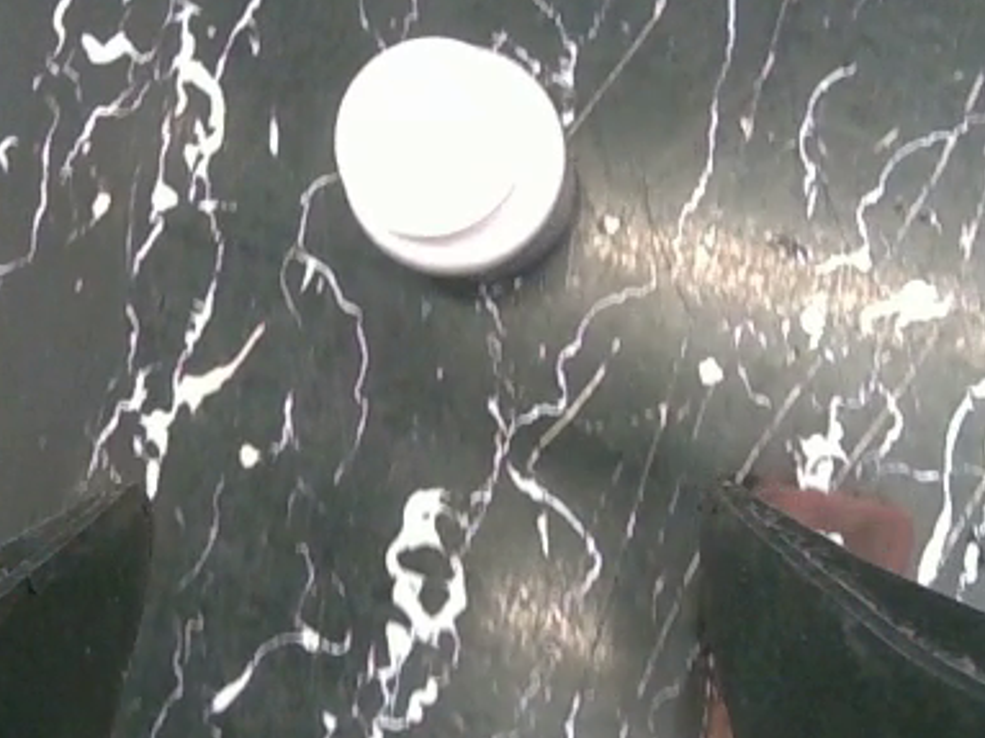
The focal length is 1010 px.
How wide does the hand have to open to take the white cap @ (448,147)?
1: 0.025 m
2: 0.107 m
3: 0.012 m
4: 0.051 m
Answer:
4: 0.051 m
the depth at the white cap @ (448,147)?
1: 0.108 m
2: 0.200 m
Answer:
2: 0.200 m
